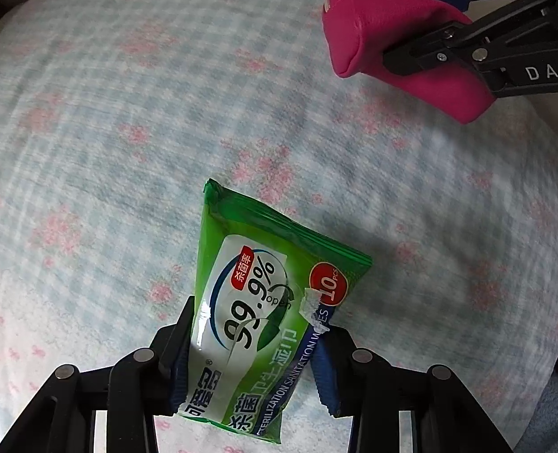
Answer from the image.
Guess how far the checked bedcover at pixel (75, 162) is from the lens. (Unit: inches) Use a full sentence. Not visible? Then just say None.
Answer: Looking through the camera, the checked bedcover at pixel (75, 162) is about 6.7 inches away.
Which of these two is further from the camera: the green wipes pack at pixel (263, 318), the surface at (152, 209)? Use a full sentence. Not visible? Then just say None.
Answer: Between the green wipes pack at pixel (263, 318) and the surface at (152, 209), the greater distance from the camera belongs to the surface at (152, 209).
